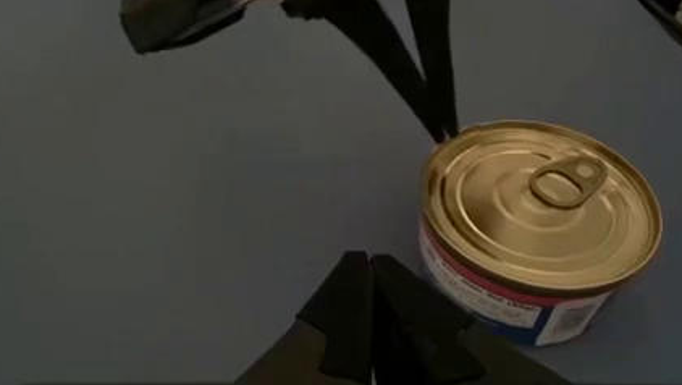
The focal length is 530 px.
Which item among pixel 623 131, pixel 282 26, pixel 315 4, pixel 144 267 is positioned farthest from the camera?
pixel 282 26

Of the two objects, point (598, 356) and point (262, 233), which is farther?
point (262, 233)

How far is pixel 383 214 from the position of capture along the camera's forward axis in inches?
9.80

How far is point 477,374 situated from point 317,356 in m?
0.02

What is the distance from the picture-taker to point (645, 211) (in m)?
0.19

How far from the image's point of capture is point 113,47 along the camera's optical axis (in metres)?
0.36

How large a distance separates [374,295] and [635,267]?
0.416ft

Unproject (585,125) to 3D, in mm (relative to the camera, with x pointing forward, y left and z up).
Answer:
(290, -134, 37)

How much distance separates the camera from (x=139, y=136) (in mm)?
293

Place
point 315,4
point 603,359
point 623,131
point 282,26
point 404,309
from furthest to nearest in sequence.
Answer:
1. point 282,26
2. point 623,131
3. point 603,359
4. point 315,4
5. point 404,309

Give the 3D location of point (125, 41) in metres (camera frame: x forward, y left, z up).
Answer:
(0.366, 0.153, 0.107)

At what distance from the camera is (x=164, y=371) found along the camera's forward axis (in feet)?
0.65

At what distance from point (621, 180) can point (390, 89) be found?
0.15 meters

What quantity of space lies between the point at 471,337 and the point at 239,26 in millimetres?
348

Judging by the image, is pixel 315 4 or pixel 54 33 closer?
pixel 315 4

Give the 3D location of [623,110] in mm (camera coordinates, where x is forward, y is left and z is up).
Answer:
(298, -159, 46)

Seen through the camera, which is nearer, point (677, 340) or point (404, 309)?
point (404, 309)

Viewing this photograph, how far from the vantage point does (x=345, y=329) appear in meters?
0.07

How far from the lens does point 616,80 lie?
1.046 ft

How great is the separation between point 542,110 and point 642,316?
5.20 inches

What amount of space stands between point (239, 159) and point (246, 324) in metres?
0.10

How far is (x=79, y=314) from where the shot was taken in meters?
0.21

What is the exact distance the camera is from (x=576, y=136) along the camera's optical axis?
21.7 centimetres
